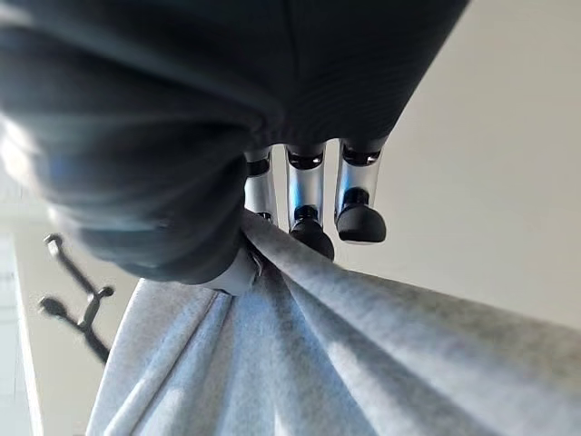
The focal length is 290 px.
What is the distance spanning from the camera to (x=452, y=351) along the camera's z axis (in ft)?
0.302

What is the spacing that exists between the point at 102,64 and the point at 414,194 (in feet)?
1.838

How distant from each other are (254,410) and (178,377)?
0.034 m

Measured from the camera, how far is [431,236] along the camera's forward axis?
521 millimetres

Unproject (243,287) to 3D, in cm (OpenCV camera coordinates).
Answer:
(-1.4, 2.3, 12.0)

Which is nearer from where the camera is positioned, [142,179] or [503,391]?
[142,179]

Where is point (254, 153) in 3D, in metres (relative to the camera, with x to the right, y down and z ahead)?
(-0.009, -0.034, 0.123)

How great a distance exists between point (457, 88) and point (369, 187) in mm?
475

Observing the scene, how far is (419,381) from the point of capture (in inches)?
3.81

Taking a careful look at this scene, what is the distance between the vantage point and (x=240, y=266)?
0.111 meters

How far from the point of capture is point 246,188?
14.2cm

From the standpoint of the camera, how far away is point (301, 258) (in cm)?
11.0

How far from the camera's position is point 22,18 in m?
0.037

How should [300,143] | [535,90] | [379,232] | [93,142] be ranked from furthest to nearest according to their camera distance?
[535,90], [379,232], [300,143], [93,142]

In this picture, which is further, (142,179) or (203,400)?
(203,400)

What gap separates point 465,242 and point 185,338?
1.737 ft

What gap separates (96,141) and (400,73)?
2.77 inches

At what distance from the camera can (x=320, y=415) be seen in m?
0.106

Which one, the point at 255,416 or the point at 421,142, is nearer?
the point at 255,416

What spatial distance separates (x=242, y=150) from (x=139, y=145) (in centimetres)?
3.1

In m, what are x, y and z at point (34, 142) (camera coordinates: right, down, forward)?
(-0.044, -0.016, 0.052)

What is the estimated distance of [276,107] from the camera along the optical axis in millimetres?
75

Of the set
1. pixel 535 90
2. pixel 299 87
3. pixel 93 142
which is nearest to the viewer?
pixel 93 142
